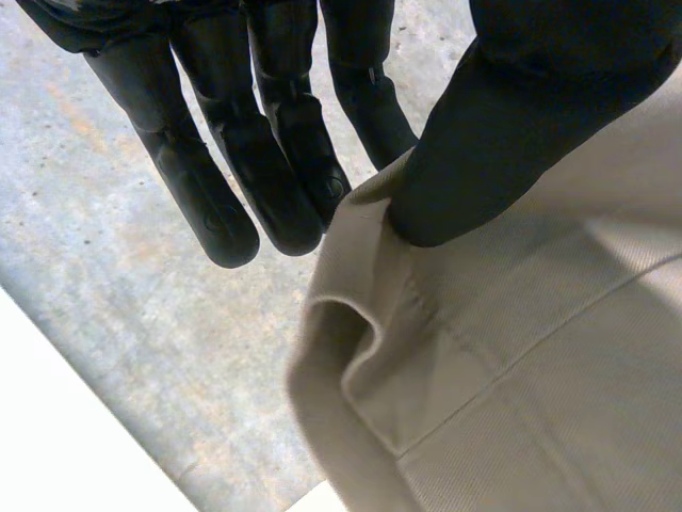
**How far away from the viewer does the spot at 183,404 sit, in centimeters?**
Close to 58.6 cm.

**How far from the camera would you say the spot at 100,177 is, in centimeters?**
Close to 56.5 cm.

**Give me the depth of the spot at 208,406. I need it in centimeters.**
Roughly 58.8 cm from the viewpoint.

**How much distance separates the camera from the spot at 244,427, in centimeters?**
It's 59.2 cm away.

